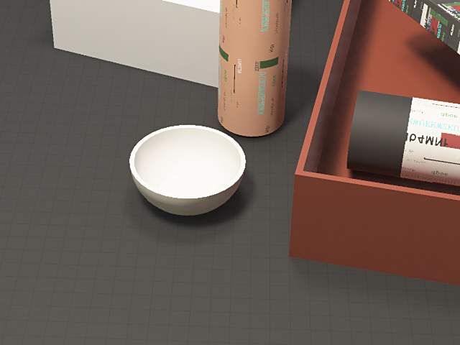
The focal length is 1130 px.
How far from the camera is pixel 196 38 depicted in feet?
3.016

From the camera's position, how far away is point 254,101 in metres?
0.864

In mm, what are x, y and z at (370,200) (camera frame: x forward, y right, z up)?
(742, 92, -18)

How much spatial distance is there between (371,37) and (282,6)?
202 millimetres

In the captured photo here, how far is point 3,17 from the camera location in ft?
3.346

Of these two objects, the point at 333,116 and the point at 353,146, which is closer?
the point at 353,146

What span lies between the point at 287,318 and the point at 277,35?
215mm

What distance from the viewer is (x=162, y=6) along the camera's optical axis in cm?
91.3

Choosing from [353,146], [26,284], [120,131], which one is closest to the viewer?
[26,284]

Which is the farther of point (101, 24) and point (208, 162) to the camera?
point (101, 24)

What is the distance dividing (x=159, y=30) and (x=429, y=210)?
0.996 ft

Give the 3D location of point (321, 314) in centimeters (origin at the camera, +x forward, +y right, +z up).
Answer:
(74.9, 6.1, -9.4)

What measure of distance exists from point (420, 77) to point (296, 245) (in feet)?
0.804

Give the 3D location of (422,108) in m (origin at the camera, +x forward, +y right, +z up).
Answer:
(0.821, 0.139, 0.046)

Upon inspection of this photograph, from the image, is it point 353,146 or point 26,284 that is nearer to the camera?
point 26,284

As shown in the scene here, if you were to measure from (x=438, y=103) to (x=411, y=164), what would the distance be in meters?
0.051

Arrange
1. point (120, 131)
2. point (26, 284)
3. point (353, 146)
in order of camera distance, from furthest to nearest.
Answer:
point (120, 131) > point (353, 146) > point (26, 284)

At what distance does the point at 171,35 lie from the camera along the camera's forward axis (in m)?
0.927

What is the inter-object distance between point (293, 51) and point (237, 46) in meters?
0.160

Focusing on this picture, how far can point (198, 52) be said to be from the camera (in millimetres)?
927

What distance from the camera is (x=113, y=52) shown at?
96.1 cm

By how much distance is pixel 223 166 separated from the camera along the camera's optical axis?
0.842 metres

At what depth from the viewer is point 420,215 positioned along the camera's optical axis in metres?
0.740
